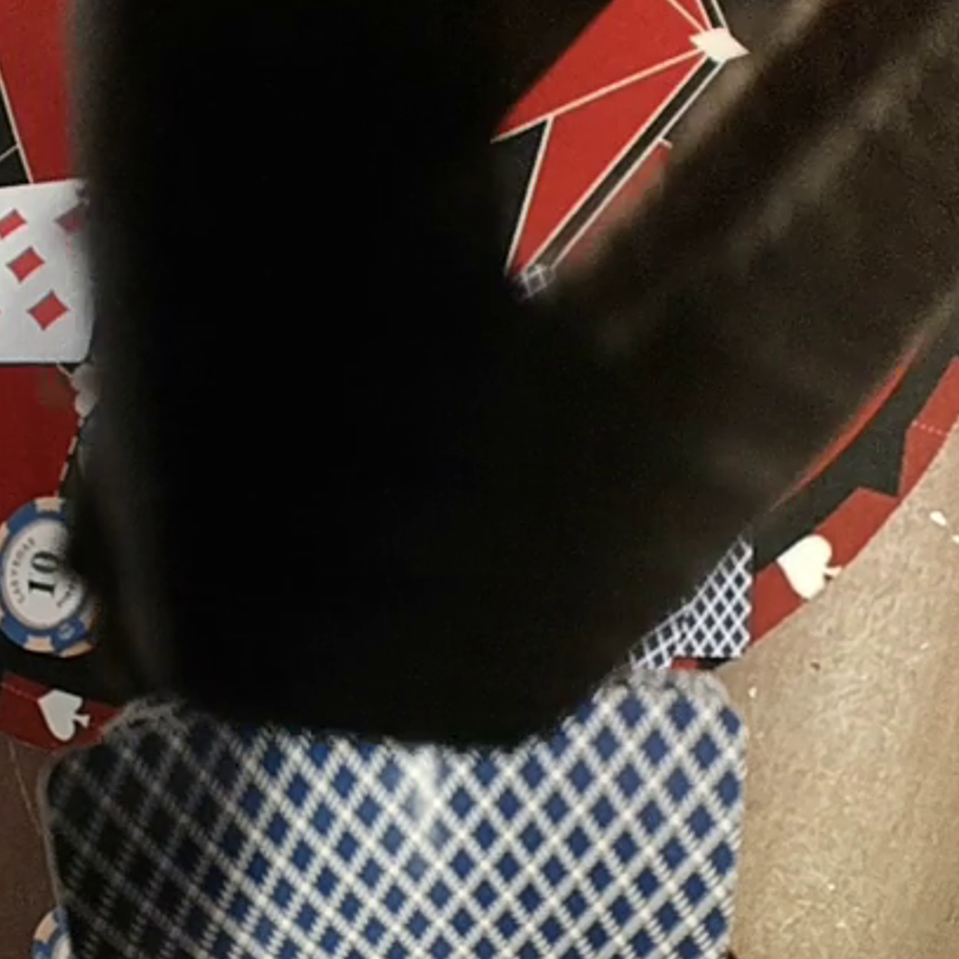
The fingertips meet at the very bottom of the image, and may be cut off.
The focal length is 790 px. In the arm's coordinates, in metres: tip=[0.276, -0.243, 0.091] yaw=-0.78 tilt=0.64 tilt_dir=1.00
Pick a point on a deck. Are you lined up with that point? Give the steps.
Deck: pixel (406, 903)
Spot straight below the gripper: (435, 934)
Gap right in the image: about 0.003 m
Gap up in the image: about 0.014 m
Image right, in the arm's axes = (cos(yaw), sin(yaw)) = (cos(-0.78), sin(-0.78)) = (0.711, -0.703)
Image up, in the arm's axes = (-sin(yaw), cos(yaw)) = (0.703, 0.711)
Move = gap right * image right + gap up * image up = 0.003 * (0.711, -0.703) + 0.014 * (0.703, 0.711) = (0.012, 0.008) m
Goal = tip + move = (0.276, -0.243) + (0.012, 0.008) = (0.288, -0.235) m
Distance to move = sqrt(0.012^2 + 0.008^2) = 0.014 m
Lined up (within 0.02 m)? 0.014 < 0.02, so yes
